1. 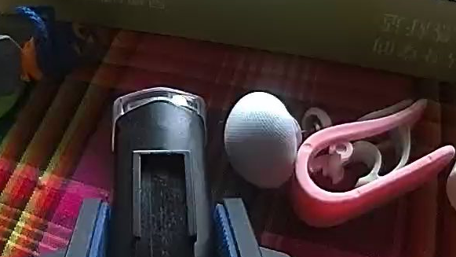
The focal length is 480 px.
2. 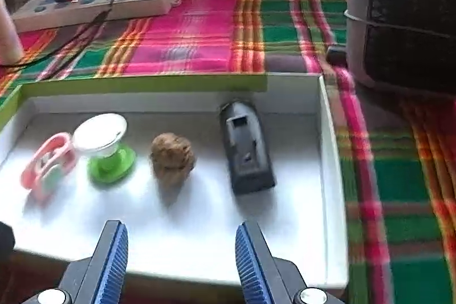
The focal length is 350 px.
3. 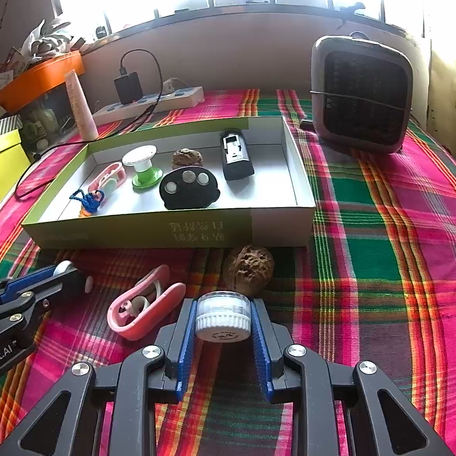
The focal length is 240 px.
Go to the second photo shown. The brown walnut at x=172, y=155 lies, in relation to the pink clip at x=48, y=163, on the right side of it in the image.
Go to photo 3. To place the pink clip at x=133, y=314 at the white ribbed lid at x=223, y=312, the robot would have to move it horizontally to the right in the image.
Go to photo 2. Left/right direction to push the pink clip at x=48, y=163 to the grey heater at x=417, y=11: right.
